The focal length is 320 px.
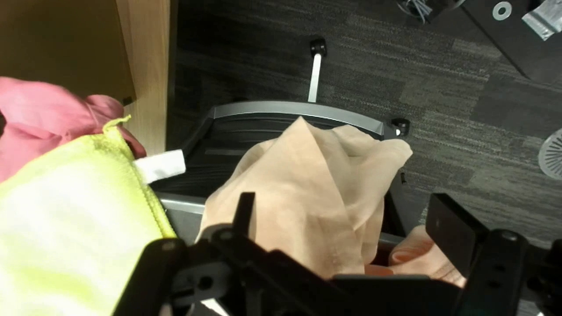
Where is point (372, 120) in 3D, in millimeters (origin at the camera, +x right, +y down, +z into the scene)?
(210, -93, 752)

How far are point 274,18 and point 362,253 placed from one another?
3.699 feet

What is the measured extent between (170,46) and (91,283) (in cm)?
43.1

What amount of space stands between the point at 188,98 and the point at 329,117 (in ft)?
2.65

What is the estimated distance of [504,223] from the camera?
133.9 cm

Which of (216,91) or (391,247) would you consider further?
(216,91)

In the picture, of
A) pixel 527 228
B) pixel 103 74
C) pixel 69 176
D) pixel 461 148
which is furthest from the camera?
pixel 527 228

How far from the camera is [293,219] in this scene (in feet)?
0.65

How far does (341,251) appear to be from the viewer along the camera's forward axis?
186 mm

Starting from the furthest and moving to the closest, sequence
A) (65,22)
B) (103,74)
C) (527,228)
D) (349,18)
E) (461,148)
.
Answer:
(527,228) → (461,148) → (349,18) → (103,74) → (65,22)

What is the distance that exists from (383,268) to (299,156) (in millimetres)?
91

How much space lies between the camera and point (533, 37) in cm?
37.0

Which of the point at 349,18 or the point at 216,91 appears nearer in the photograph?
the point at 349,18

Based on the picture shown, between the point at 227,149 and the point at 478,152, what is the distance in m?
1.04

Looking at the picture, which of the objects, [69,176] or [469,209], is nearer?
[69,176]

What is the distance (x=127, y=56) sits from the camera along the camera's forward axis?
1.861 ft

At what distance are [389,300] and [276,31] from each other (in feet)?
3.98

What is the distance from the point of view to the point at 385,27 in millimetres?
1120

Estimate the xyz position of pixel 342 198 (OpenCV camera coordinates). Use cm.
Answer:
(4.1, 2.7, 22.1)

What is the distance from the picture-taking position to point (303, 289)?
0.270 feet

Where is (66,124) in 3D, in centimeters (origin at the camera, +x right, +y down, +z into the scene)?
(-17.8, -2.9, 26.6)

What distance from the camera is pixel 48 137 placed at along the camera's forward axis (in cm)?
28.4

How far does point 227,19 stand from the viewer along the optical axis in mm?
1201
